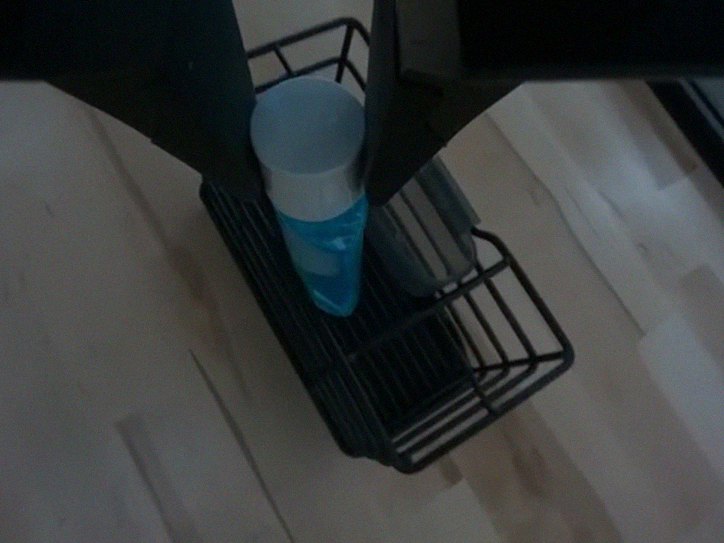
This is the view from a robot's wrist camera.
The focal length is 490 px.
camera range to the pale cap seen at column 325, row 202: 0.096 m
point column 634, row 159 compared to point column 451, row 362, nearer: point column 451, row 362
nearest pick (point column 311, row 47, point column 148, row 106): point column 148, row 106
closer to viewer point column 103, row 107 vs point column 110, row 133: point column 103, row 107
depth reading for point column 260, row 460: 0.231 m
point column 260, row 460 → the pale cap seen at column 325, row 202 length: 0.174 m
